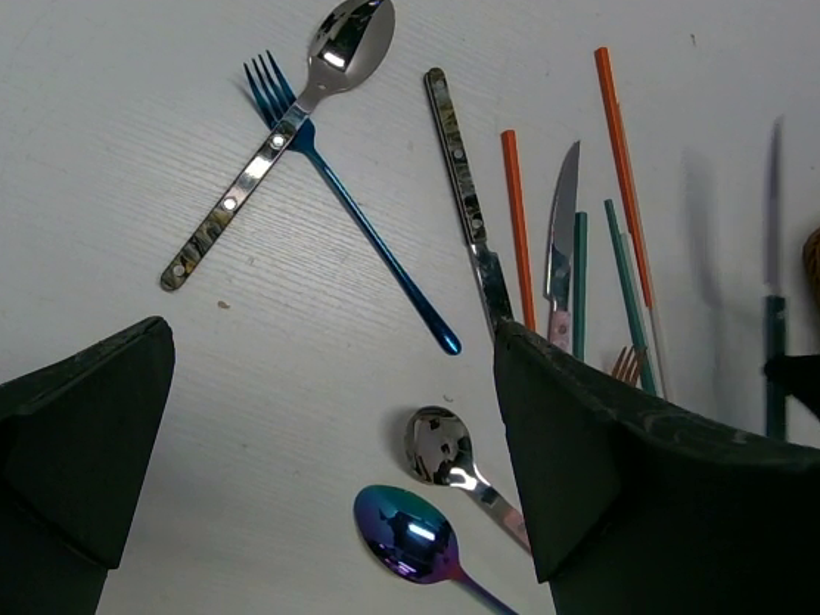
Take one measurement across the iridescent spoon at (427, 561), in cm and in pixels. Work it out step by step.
Physical size ≈ 3.7 cm
Edge pixels: (409, 580), (455, 534)
Size in pixels = √((455 - 409)² + (580 - 534)²) = 65 px
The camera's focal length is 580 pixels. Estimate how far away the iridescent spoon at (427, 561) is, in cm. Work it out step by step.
Depth = focal length · physical size / size in pixels = 580 · 3.7 / 65 = 33.0 cm
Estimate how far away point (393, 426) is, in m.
0.35
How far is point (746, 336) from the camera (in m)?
0.44
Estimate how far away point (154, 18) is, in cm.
32.9
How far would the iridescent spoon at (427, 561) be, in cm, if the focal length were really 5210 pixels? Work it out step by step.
Depth = focal length · physical size / size in pixels = 5210 · 3.7 / 65 = 296.6 cm
